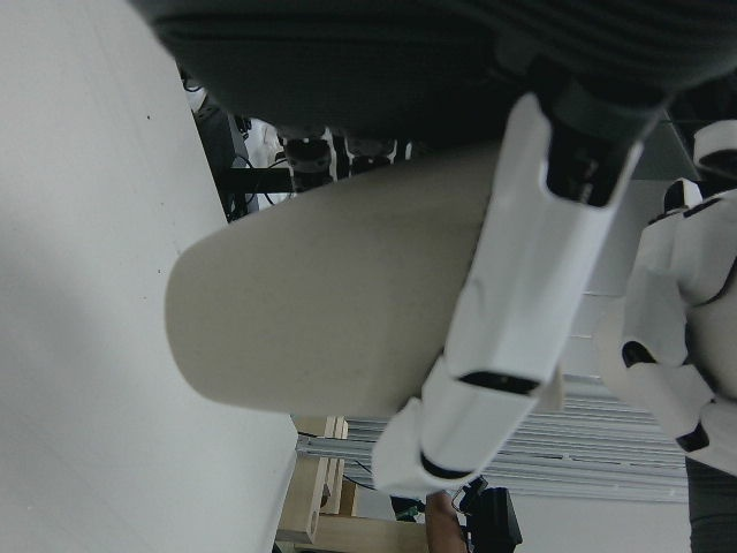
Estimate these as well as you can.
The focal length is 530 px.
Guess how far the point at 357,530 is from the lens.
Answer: 54.5 inches
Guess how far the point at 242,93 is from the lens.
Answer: 3.4 inches
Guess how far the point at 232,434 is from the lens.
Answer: 31.1 inches
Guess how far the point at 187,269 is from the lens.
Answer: 5.1 inches
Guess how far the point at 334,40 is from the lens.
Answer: 2.9 inches
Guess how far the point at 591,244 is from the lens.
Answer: 3.0 inches
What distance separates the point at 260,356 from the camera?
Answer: 4.7 inches
